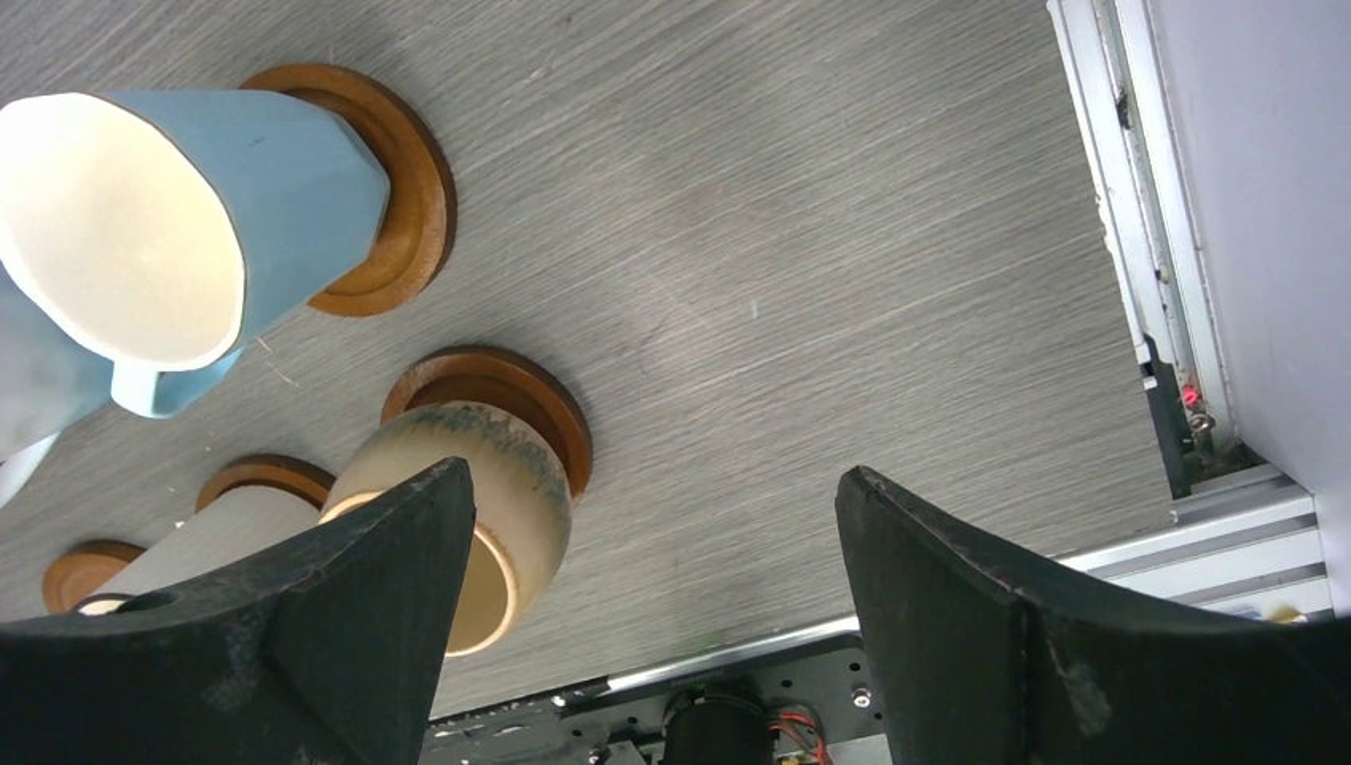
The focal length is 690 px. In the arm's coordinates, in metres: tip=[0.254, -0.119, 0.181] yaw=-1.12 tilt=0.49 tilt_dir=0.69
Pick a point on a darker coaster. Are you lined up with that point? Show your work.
Darker coaster: at (274, 470)
Spot straight below the gripper: (709, 282)
Gap right in the picture ≈ -0.234 m
Gap up in the picture ≈ -0.110 m
Picture right, in the arm's axes = (cos(yaw), sin(yaw)) = (cos(-1.12), sin(-1.12)) = (0.436, -0.900)
Picture up, in the arm's axes = (-sin(yaw), cos(yaw)) = (0.900, 0.436)
Move = gap right * picture right + gap up * picture up = -0.234 * (0.436, -0.900) + (-0.110) * (0.900, 0.436) = (-0.201, 0.163) m
New position = tip + move = (0.254, -0.119) + (-0.201, 0.163) = (0.053, 0.044) m
Distance to move = sqrt((-0.201)^2 + 0.163^2) = 0.259 m
Lined up (within 0.02 m)? 0.259 >= 0.02, so no
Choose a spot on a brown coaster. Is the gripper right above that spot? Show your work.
Brown coaster: at (470, 373)
Spot straight below the gripper: (709, 282)
Gap right in the picture ≈ -0.113 m
Gap up in the picture ≈ -0.045 m
Picture right, in the arm's axes = (cos(yaw), sin(yaw)) = (cos(-1.12), sin(-1.12)) = (0.436, -0.900)
Picture up, in the arm's axes = (-sin(yaw), cos(yaw)) = (0.900, 0.436)
Move = gap right * picture right + gap up * picture up = -0.113 * (0.436, -0.900) + (-0.045) * (0.900, 0.436) = (-0.090, 0.082) m
New position = tip + move = (0.254, -0.119) + (-0.090, 0.082) = (0.164, -0.037) m
Distance to move = sqrt((-0.090)^2 + 0.082^2) = 0.122 m
Lined up (within 0.02 m)? 0.122 >= 0.02, so no
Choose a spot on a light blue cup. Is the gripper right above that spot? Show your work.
Light blue cup: at (195, 200)
Spot straight below the gripper: (709, 282)
Gap right in the picture ≈ -0.139 m
Gap up in the picture ≈ 0.050 m
Picture right, in the arm's axes = (cos(yaw), sin(yaw)) = (cos(-1.12), sin(-1.12)) = (0.436, -0.900)
Picture up, in the arm's axes = (-sin(yaw), cos(yaw)) = (0.900, 0.436)
Move = gap right * picture right + gap up * picture up = -0.139 * (0.436, -0.900) + 0.050 * (0.900, 0.436) = (-0.016, 0.147) m
New position = tip + move = (0.254, -0.119) + (-0.016, 0.147) = (0.238, 0.028) m
Distance to move = sqrt((-0.016)^2 + 0.147^2) = 0.148 m
Lined up (within 0.02 m)? 0.148 >= 0.02, so no
